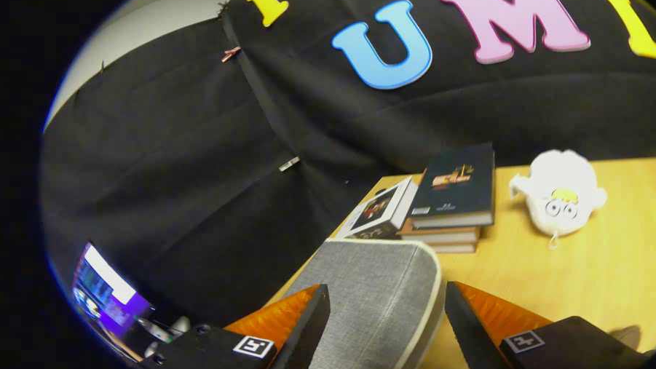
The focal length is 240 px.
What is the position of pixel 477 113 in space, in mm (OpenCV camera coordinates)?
(430, -254, 579)

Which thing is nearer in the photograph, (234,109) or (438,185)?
(438,185)

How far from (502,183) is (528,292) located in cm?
36.4

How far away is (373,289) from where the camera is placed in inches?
10.87

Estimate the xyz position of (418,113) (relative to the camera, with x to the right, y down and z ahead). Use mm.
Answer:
(286, -275, 716)

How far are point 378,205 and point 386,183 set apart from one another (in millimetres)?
317

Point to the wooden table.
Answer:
(593, 268)

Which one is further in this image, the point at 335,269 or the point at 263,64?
the point at 263,64

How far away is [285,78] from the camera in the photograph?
93.4 centimetres

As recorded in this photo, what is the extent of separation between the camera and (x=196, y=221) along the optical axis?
85.5 cm

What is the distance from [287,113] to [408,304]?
1009 millimetres

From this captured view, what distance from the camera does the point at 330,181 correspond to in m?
1.15

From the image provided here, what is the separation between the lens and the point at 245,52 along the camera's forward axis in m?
0.98

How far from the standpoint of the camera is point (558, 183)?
26.9 cm

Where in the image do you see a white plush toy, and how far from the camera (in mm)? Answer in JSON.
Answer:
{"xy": [560, 199], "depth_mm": 253}

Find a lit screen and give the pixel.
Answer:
(102,287)

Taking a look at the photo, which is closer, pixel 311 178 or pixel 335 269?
pixel 335 269

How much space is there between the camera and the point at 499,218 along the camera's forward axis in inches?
16.31

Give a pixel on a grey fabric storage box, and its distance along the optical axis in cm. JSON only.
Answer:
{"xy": [371, 312], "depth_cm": 24.5}

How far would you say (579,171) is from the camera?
0.820 feet

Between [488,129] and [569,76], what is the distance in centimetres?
33.5
